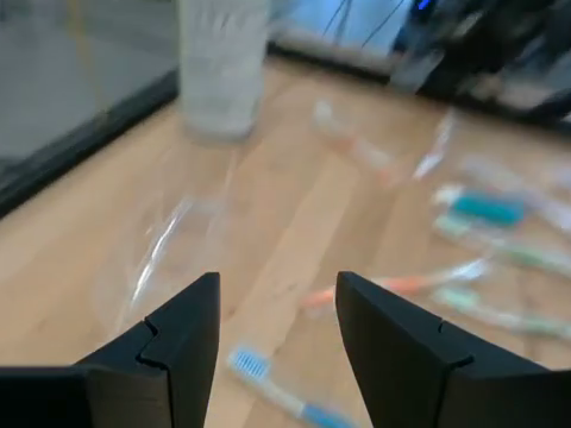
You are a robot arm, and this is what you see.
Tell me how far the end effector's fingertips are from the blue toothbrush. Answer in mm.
207 millimeters.

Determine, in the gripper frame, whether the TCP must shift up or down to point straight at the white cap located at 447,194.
Down.

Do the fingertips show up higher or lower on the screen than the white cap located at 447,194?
Lower.

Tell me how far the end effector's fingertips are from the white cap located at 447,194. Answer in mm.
426 millimeters.

